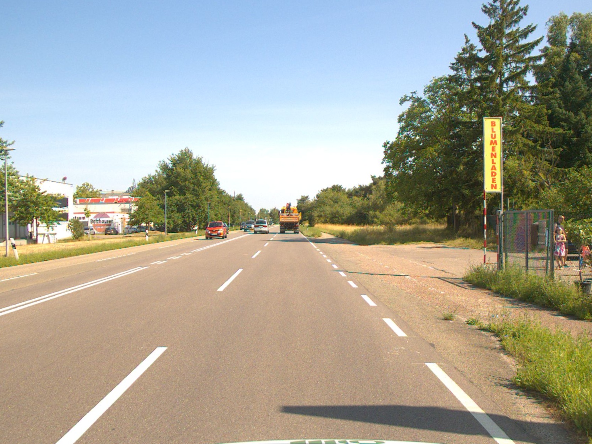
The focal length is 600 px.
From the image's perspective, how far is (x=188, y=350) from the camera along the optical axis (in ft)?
23.2

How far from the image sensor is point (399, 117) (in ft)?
152

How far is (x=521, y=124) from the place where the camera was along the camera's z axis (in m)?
37.3

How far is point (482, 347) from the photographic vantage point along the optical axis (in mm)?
7466

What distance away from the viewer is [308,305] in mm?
10961

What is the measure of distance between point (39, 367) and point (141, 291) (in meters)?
6.62

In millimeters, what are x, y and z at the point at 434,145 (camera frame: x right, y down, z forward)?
(9900, -5186, 42427)

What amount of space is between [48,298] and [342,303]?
5701 millimetres

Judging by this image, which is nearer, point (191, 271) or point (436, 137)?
point (191, 271)

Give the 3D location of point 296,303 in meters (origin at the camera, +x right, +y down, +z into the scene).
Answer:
(0.02, 1.46, 11.15)

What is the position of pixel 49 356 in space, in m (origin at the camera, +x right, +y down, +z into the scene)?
(-2.79, 1.44, 6.81)

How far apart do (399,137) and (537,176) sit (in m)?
13.2

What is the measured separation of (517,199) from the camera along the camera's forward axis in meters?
38.3

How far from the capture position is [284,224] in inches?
2999

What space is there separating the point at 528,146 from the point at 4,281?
119 ft

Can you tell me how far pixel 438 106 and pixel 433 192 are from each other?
7.18 metres

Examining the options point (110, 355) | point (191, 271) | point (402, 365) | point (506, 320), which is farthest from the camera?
point (191, 271)

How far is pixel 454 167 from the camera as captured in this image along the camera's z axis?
4072 centimetres

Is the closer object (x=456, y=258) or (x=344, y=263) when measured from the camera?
(x=344, y=263)

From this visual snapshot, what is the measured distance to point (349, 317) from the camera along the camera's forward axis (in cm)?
953

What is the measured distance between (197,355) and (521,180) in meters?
35.4

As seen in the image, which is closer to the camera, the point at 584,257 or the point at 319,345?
the point at 319,345

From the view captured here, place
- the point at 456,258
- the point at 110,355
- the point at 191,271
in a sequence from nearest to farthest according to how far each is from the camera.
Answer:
the point at 110,355 < the point at 191,271 < the point at 456,258
